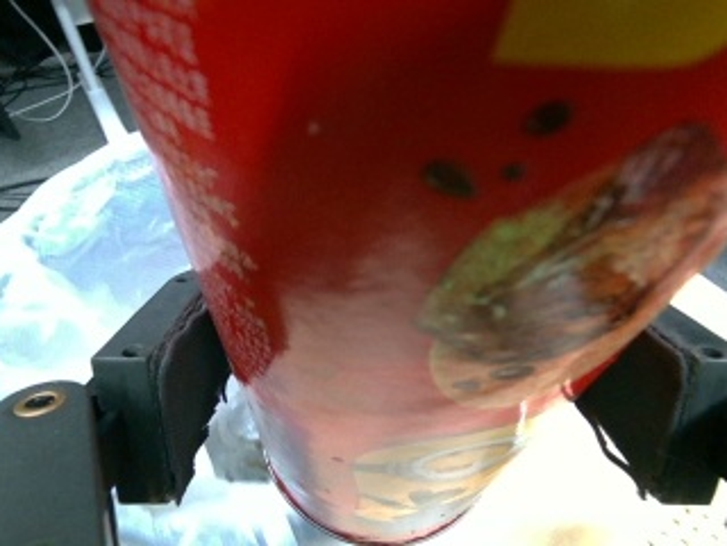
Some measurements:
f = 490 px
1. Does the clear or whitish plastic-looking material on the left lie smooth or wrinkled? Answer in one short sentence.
It looks wrinkled.
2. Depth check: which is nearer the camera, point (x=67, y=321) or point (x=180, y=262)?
point (x=67, y=321)
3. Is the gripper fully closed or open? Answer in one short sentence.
The gripper is open, with its jaws spread wide apart.
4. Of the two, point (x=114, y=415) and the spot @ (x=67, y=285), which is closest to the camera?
Point (x=114, y=415), I think.
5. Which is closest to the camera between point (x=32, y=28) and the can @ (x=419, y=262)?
Should be the can @ (x=419, y=262).
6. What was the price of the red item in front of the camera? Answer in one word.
Unknown
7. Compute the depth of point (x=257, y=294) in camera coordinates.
Looks like 0.05 metres.
